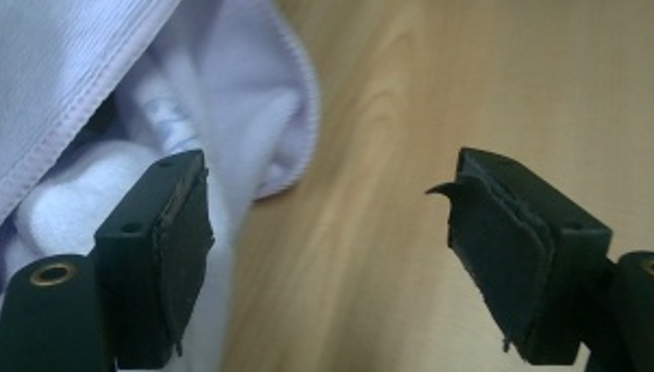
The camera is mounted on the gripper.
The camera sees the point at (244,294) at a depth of 15.3 centimeters.
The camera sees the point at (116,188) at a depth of 11.0 centimeters.
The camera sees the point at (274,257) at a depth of 16.0 centimeters.
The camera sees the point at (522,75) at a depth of 20.3 centimeters.
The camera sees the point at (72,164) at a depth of 11.8 centimeters.
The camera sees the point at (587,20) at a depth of 22.0 centimeters.
